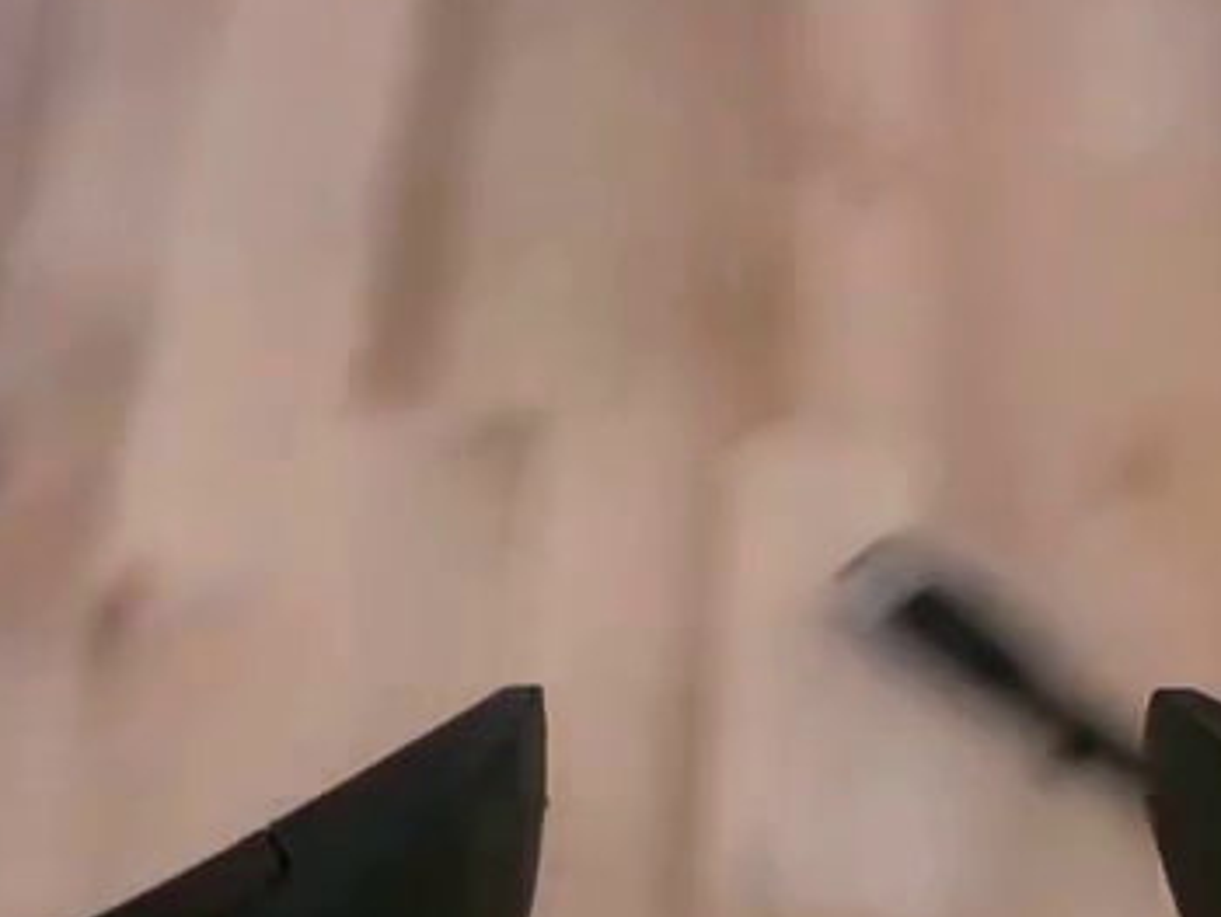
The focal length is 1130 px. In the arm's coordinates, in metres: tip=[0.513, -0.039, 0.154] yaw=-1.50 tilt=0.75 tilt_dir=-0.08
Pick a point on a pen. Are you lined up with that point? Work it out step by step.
Pen: at (995, 657)
Spot straight below the gripper: (700, 900)
Offset right in the image: about 0.077 m
Offset up in the image: about 0.062 m
Image right, in the arm's axes = (cos(yaw), sin(yaw)) = (cos(-1.50), sin(-1.50)) = (0.071, -0.997)
Image up, in the arm's axes = (-sin(yaw), cos(yaw)) = (0.997, 0.071)
Move = offset right * image right + offset up * image up = 0.077 * (0.071, -0.997) + 0.062 * (0.997, 0.071) = (0.067, -0.072) m
New position = tip + move = (0.513, -0.039) + (0.067, -0.072) = (0.580, -0.111) m
Length of the move = sqrt(0.067^2 + (-0.072)^2) = 0.098 m
Lined up (within 0.02 m)? 0.098 >= 0.02, so no
